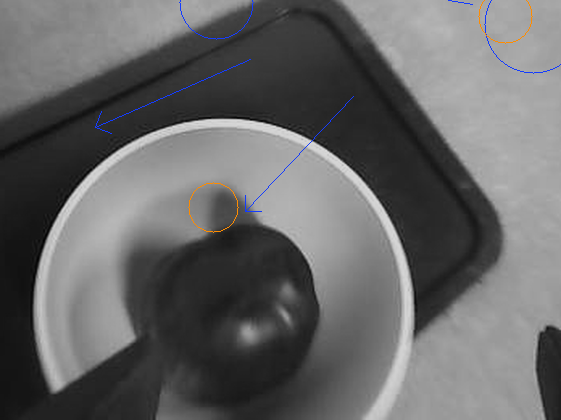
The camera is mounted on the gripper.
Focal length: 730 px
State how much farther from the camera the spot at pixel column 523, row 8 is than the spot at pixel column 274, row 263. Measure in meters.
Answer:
Approx. 0.148 meters
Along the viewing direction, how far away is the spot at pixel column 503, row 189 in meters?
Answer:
Approx. 0.352 meters
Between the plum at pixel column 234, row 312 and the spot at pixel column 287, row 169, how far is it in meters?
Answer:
Approx. 0.070 meters
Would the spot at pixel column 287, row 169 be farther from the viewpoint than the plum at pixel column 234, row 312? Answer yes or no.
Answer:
Yes
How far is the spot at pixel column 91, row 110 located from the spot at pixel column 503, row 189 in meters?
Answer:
Approx. 0.194 meters
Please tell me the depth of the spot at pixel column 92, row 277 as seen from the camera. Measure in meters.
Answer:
Approx. 0.265 meters
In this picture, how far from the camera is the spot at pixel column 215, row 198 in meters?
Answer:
Approx. 0.295 meters
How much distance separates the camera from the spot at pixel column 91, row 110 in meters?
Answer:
Approx. 0.307 meters
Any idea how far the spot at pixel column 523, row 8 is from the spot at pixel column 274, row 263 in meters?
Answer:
Approx. 0.240 meters
